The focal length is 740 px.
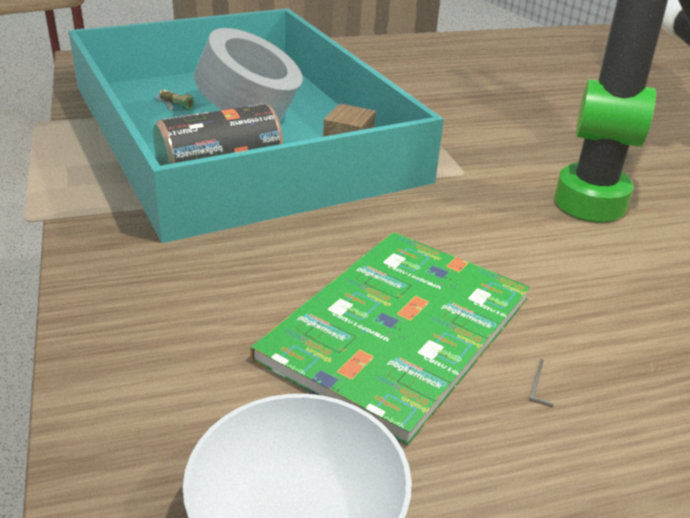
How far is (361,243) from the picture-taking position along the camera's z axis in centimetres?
69.9

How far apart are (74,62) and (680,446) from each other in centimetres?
81.3

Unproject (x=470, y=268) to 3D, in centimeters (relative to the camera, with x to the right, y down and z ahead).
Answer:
(11.0, 0.9, 64.8)

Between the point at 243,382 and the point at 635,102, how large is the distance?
0.443 metres

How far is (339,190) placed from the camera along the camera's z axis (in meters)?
0.745

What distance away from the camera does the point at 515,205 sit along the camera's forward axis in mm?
771

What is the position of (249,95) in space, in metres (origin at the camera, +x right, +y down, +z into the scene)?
(-0.103, -0.176, 0.796)

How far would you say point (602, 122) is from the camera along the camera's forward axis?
0.697 metres

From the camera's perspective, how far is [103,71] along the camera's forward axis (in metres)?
0.966

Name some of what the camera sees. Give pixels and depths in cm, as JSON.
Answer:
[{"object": "bolt", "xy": [178, 99], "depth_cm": 91.5}, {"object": "can", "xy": [216, 133], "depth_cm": 74.2}, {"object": "book", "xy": [393, 332], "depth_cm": 57.3}]

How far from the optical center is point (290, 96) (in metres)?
0.826

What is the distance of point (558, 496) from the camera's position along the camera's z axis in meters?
0.470

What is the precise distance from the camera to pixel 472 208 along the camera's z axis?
0.761 meters

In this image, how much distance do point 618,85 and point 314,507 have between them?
47.8 centimetres

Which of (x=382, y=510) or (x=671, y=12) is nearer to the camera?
(x=382, y=510)

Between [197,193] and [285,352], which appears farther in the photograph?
[197,193]

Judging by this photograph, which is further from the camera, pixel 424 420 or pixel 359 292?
pixel 359 292

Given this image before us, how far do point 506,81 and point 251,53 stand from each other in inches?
15.47
